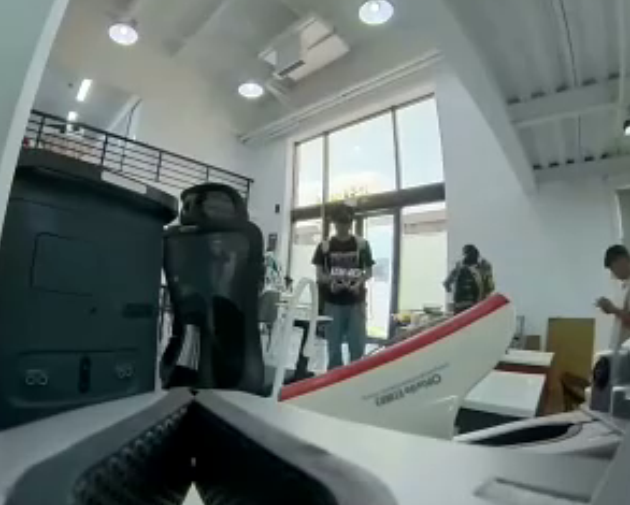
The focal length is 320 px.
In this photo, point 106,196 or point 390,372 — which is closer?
point 390,372

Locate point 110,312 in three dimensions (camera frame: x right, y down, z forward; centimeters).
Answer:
(-46.0, 15.1, 64.2)

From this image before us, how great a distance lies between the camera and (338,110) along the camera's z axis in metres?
6.37

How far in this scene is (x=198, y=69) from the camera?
6.08m

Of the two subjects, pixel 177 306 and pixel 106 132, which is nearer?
pixel 177 306

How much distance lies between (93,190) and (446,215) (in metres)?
5.22

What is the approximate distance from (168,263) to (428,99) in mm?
5713

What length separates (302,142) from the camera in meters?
7.11

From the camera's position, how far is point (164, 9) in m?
4.43

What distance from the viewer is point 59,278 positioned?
0.52 m

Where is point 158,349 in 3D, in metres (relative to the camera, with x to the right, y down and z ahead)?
(-0.419, 0.281, 0.810)

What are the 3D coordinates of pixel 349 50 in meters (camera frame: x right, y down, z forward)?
(0.851, -3.754, 5.717)

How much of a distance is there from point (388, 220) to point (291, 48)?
3371mm

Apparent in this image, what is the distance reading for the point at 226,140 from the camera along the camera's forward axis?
699.1 cm

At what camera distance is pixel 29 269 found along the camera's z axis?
46.0cm

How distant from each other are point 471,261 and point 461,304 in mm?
528

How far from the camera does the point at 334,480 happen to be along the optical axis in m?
0.06

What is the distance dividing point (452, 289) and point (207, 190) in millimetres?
3322

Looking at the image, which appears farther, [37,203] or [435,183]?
[435,183]

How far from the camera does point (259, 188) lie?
7448mm

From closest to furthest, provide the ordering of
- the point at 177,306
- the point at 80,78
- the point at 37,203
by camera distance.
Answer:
the point at 37,203
the point at 177,306
the point at 80,78

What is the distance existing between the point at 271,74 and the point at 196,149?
231.5 centimetres

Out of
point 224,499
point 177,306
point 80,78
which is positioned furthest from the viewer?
point 80,78
